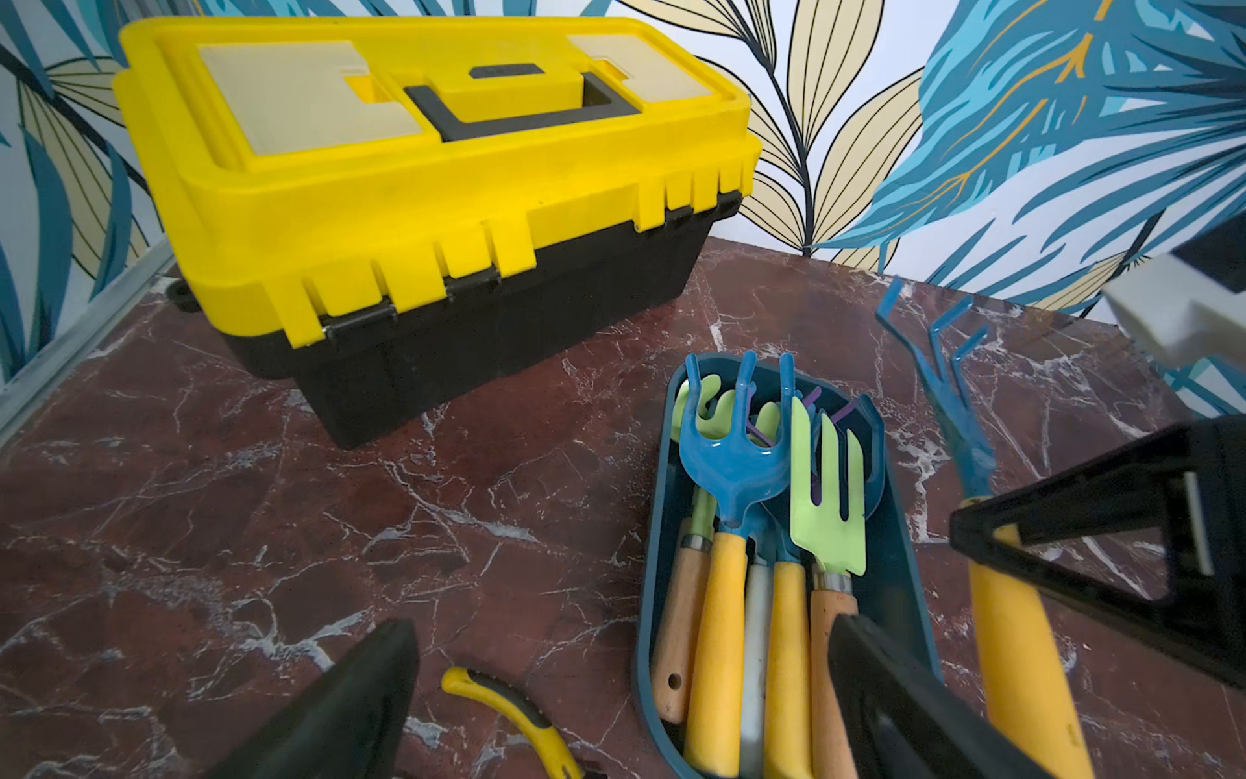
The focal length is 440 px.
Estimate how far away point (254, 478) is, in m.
0.27
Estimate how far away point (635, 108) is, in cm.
27.5
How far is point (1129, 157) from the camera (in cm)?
46.8
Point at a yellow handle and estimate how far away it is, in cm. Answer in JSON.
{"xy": [711, 742], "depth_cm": 20.1}
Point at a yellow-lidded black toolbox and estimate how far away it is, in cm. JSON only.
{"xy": [435, 193], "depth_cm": 20.1}
